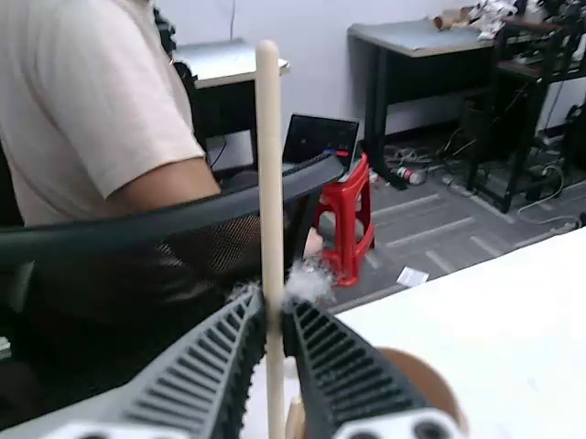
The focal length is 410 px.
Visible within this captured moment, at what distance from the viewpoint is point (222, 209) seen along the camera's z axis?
1.349 ft

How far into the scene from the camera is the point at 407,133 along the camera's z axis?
97.40 inches

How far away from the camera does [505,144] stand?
2137 mm

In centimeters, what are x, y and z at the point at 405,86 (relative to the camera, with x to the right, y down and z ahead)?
(59.5, -70.9, 218.3)

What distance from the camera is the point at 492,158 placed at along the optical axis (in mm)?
2166

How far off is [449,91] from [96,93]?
225.6 cm

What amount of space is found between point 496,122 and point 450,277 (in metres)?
1.794

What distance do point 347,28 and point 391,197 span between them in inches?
34.21

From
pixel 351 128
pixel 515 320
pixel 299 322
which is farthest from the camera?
pixel 351 128

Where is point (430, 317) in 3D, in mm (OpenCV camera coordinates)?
(162, 113, 484)

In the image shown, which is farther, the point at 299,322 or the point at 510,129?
the point at 510,129

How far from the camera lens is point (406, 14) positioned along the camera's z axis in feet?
6.978

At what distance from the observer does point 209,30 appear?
1.874 m

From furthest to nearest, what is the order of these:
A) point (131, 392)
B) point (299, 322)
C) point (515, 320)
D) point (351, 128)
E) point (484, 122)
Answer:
point (484, 122), point (351, 128), point (515, 320), point (299, 322), point (131, 392)

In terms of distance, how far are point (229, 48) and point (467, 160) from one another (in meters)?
1.355

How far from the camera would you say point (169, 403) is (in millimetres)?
83

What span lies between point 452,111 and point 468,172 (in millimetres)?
556

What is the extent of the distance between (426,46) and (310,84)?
1.991 ft

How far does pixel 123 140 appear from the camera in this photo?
0.403 metres

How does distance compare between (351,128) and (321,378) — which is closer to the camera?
(321,378)

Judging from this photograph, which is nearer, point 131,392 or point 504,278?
point 131,392

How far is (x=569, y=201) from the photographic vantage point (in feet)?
6.230

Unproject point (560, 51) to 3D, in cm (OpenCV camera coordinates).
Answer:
(102.1, -64.5, 157.0)
